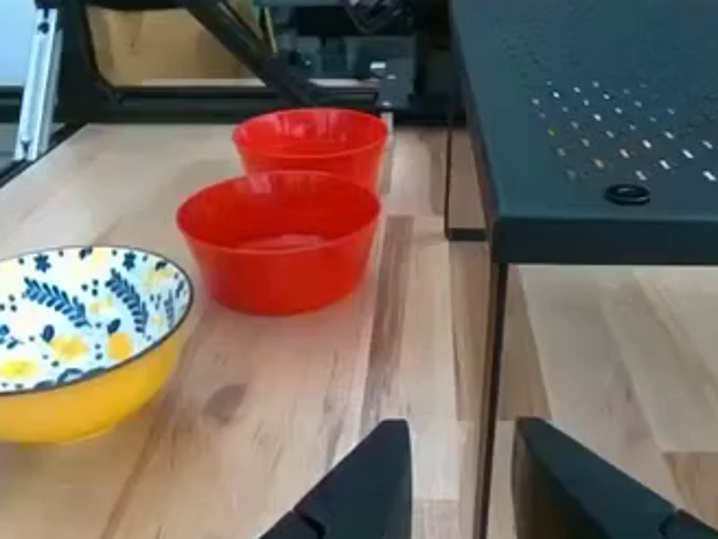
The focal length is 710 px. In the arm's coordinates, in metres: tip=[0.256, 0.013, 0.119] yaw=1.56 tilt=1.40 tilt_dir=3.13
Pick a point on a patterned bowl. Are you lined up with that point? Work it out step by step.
Patterned bowl: at (40, 345)
Going straight down, the gripper lands: below the picture
Gap right in the picture ~ -0.187 m
Gap up in the picture ~ 0.209 m
Picture right, in the arm's axes = (cos(yaw), sin(yaw)) = (cos(1.56), sin(1.56)) = (0.011, 1.000)
Picture up, in the arm's axes = (-sin(yaw), cos(yaw)) = (-1.000, 0.011)
Move = gap right * picture right + gap up * picture up = -0.187 * (0.011, 1.000) + 0.209 * (-1.000, 0.011) = (-0.211, -0.185) m
New position = tip + move = (0.256, 0.013) + (-0.211, -0.185) = (0.045, -0.172) m
Distance to move = sqrt((-0.211)**2 + (-0.185)**2) = 0.281 m
Lined up (within 0.02 m)? 0.281 >= 0.02, so no
